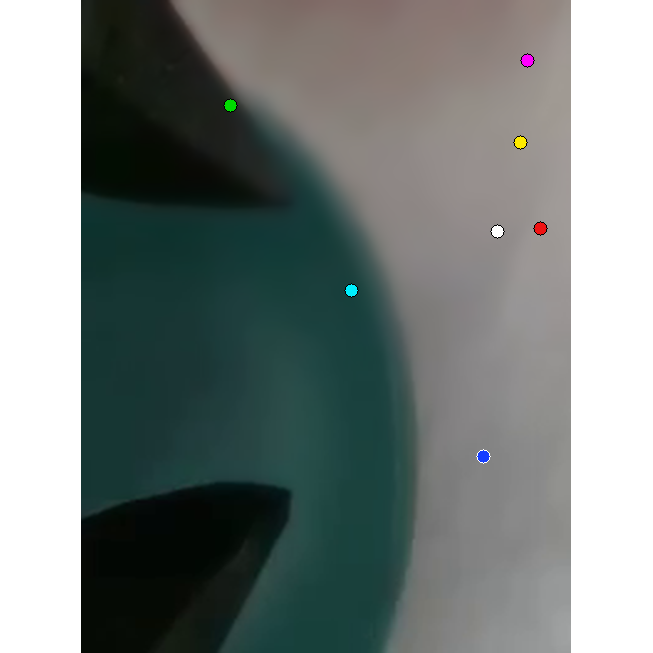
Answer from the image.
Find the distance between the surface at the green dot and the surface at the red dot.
13 cm
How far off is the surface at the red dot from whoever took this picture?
19 cm
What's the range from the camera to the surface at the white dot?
20 cm
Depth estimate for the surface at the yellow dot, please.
20 cm
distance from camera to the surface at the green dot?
8 cm
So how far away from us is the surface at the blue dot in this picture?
19 cm
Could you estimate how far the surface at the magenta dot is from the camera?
20 cm
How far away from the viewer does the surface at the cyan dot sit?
11 cm
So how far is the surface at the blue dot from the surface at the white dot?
5 cm
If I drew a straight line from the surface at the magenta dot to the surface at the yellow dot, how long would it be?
2 cm
